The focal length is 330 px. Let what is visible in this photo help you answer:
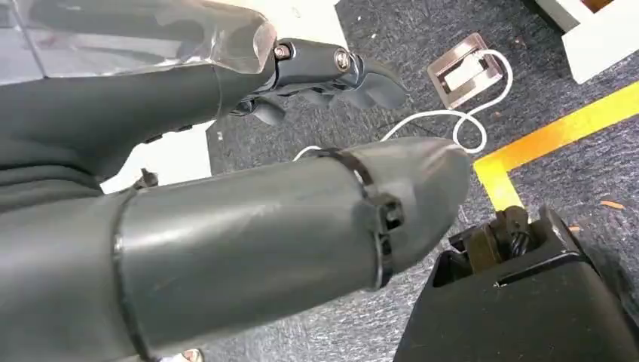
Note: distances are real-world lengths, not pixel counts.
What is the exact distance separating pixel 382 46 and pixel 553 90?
397mm

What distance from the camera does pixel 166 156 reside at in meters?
1.232

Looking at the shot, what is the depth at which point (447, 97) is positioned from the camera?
684 mm

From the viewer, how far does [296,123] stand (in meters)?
0.999

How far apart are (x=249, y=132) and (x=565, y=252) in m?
1.091

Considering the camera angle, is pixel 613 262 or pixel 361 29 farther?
pixel 361 29

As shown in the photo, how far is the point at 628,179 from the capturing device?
0.492 m

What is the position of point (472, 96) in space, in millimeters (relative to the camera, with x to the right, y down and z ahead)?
(309, -174, 651)

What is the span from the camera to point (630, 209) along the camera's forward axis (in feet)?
1.595

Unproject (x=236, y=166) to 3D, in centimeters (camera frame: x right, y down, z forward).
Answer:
(-30.3, -6.1, 119.8)

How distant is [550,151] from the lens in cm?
55.7

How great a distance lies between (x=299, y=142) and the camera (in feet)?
3.211

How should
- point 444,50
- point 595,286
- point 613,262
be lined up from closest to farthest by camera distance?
1. point 595,286
2. point 613,262
3. point 444,50

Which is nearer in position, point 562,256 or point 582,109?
point 562,256

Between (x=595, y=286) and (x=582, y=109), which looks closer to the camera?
(x=595, y=286)

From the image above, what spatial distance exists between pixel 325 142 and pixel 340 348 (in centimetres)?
53.7

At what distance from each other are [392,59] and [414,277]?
1.676ft

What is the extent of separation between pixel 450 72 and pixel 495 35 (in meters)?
0.102

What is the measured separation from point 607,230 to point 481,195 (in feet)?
0.623

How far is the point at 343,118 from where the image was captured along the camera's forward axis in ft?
2.865

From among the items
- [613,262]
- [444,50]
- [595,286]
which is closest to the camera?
[595,286]

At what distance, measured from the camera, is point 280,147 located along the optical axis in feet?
3.405

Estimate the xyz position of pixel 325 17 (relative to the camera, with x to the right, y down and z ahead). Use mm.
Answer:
(17, -434, 854)
